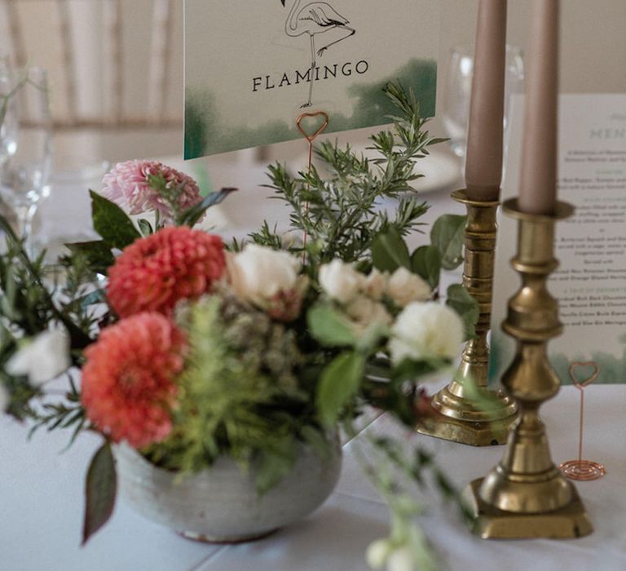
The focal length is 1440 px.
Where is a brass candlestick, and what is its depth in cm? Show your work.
Location: (531, 385)
Endpoints: (526, 537), (536, 216)
Span in pixels = √((536 − 526)² + (537 − 216)²) = 321 px
Real span ≈ 21.2 cm
Distance = focal length × real span / span in pixels = 1440 × 21.2 / 321 = 95.1 cm
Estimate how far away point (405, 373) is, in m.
0.854
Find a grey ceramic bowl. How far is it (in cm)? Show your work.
Location: (225, 495)
Endpoints: (122, 497), (331, 492)
Span in pixels = √((331 − 122)² + (497 − 492)²) = 209 px
Real span ≈ 13.1 cm
Distance = focal length × real span / span in pixels = 1440 × 13.1 / 209 = 90.3 cm
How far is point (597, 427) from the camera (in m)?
1.147
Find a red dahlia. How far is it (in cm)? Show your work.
Location: (134, 378)
Endpoints: (119, 440), (148, 313)
Span in pixels = √((148 − 119)² + (440 − 313)²) = 130 px
Real span ≈ 7.6 cm
Distance = focal length × real span / span in pixels = 1440 × 7.6 / 130 = 84.2 cm
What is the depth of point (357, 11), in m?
1.170
